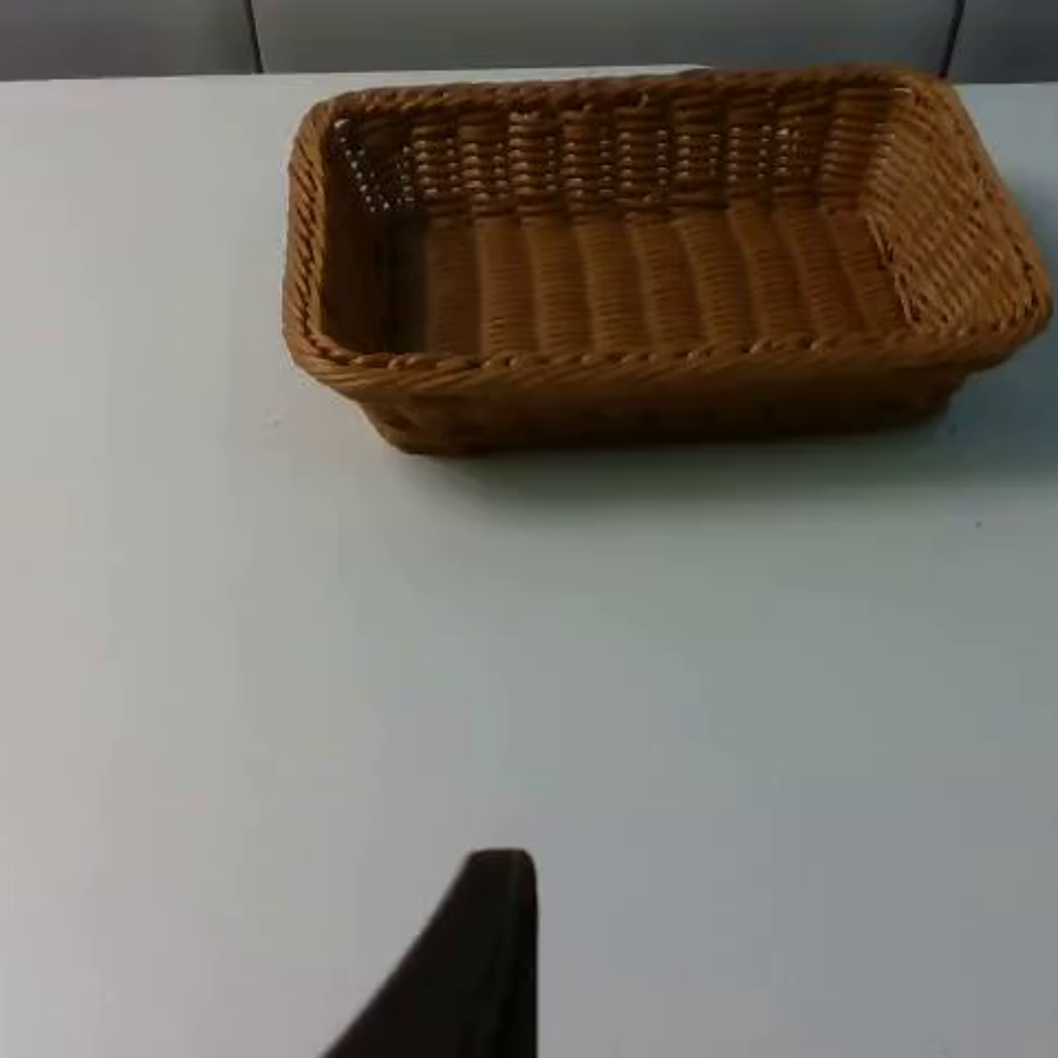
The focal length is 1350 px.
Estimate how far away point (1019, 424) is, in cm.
57.7
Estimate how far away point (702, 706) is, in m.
0.475
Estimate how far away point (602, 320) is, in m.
0.603
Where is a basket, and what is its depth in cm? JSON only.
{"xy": [662, 256], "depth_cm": 63.6}
